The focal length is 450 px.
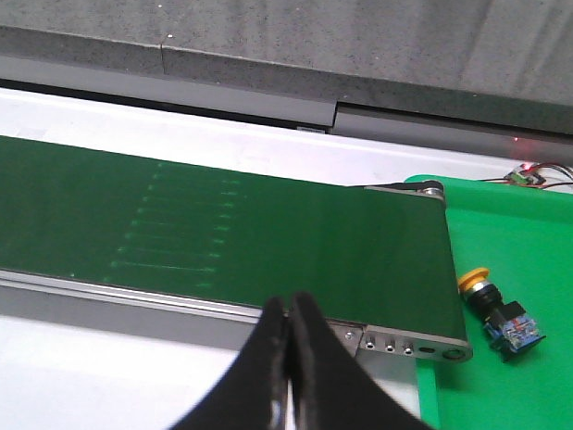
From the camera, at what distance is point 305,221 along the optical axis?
403 mm

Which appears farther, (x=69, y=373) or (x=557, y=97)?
(x=557, y=97)

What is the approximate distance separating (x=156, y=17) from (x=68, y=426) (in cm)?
48.5

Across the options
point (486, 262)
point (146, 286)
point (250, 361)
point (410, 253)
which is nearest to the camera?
point (250, 361)

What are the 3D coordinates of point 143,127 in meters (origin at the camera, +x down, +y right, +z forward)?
(-0.113, -0.185, 0.589)

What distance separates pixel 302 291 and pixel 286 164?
24.0cm

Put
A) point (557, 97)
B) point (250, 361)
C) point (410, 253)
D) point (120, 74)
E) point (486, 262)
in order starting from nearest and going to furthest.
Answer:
point (250, 361)
point (410, 253)
point (486, 262)
point (557, 97)
point (120, 74)

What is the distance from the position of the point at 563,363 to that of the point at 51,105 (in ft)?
2.120

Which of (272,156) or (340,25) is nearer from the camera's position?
(272,156)

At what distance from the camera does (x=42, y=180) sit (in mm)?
408

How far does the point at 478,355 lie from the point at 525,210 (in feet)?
0.656

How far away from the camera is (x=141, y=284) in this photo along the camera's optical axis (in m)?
0.344

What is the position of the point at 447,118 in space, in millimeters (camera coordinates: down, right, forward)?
(-125, 209, 592)

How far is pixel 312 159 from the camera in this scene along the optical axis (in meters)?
0.570

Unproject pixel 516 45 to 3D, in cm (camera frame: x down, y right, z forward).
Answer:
(-23.2, 31.5, 62.7)

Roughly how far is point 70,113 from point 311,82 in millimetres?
315

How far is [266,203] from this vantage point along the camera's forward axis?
0.413 metres

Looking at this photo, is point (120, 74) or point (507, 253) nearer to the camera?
point (507, 253)

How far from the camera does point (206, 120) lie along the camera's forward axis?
1.994 ft

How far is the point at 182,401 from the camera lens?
358mm

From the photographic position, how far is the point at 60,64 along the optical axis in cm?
58.5

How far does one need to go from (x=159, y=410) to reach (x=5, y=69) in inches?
19.95

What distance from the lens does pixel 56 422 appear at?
33.8 centimetres
